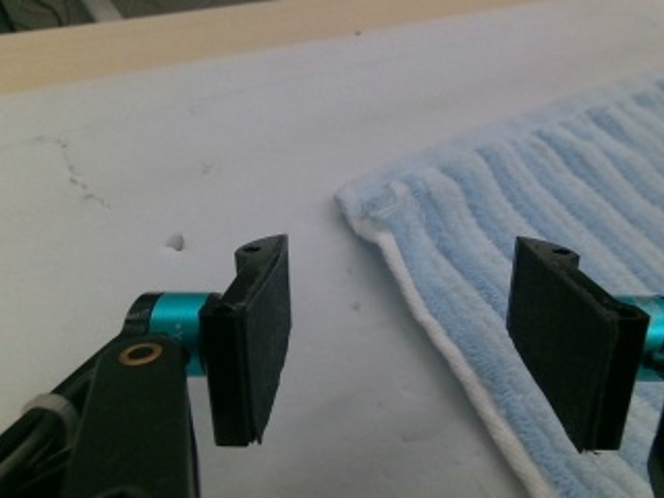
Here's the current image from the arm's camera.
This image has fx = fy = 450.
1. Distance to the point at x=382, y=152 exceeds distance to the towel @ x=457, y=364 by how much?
around 5.0 cm
